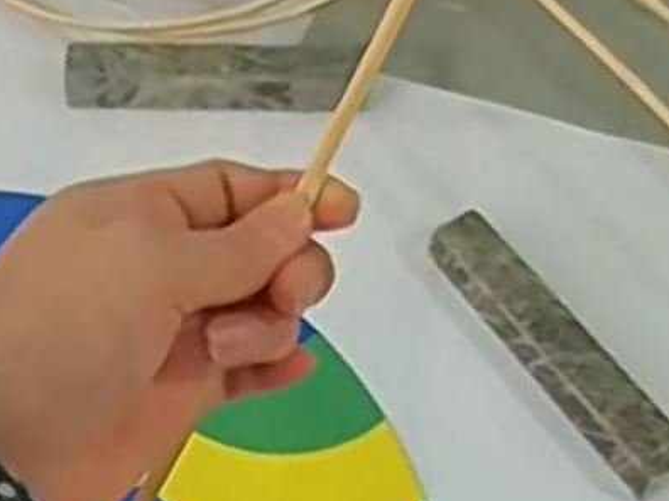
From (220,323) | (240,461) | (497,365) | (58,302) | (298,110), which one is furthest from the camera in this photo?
(298,110)

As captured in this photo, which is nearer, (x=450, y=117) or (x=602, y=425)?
(x=602, y=425)

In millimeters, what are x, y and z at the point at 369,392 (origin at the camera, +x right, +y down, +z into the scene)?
(19, 77, 726)

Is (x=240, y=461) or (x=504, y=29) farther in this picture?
(x=504, y=29)

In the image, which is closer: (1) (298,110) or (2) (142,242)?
(2) (142,242)

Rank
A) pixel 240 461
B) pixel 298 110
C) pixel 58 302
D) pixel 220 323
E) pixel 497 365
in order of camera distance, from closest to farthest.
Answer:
pixel 58 302 → pixel 220 323 → pixel 240 461 → pixel 497 365 → pixel 298 110

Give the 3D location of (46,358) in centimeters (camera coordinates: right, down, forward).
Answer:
(-6.4, 2.4, 29.4)

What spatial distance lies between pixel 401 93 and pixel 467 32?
0.054 metres

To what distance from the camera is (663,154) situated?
80.7 centimetres

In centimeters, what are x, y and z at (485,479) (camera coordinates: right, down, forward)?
(7.9, 12.0, 70.0)

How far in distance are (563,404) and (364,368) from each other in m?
0.110

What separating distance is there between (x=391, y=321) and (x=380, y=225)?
0.057m

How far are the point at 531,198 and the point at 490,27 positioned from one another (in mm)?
111

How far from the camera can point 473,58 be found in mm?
820

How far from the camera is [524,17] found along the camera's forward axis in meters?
0.811

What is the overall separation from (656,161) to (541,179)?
0.071 m

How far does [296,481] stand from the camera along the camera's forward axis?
25.42 inches

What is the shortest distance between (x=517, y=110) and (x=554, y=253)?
0.334 feet

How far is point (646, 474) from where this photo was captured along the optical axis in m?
0.658

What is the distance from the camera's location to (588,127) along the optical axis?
81.3 cm

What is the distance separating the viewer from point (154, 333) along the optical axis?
12.04 inches

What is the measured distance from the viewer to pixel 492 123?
2.648 feet

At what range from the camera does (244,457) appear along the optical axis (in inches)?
25.19
